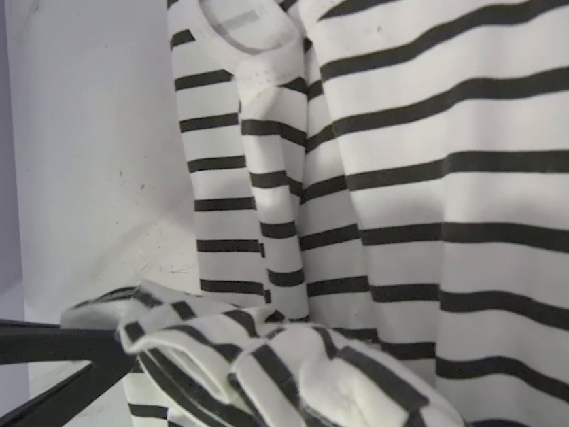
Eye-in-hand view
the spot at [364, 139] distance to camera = 15.6 cm
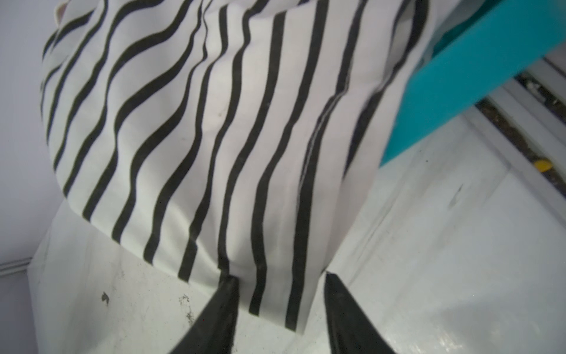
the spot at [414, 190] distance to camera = 14.6 cm
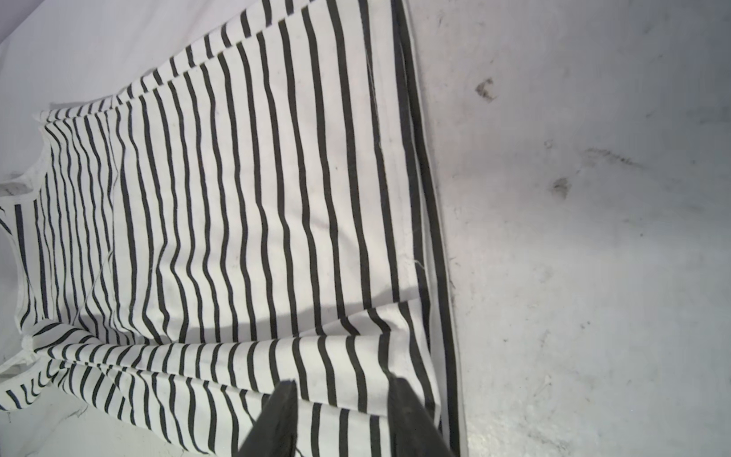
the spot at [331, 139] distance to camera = 18.4 cm
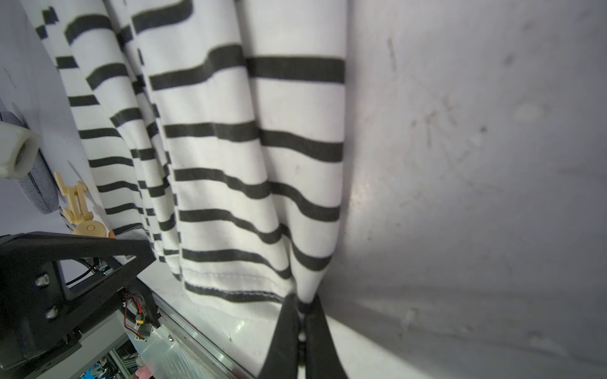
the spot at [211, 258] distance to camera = 10.9 cm
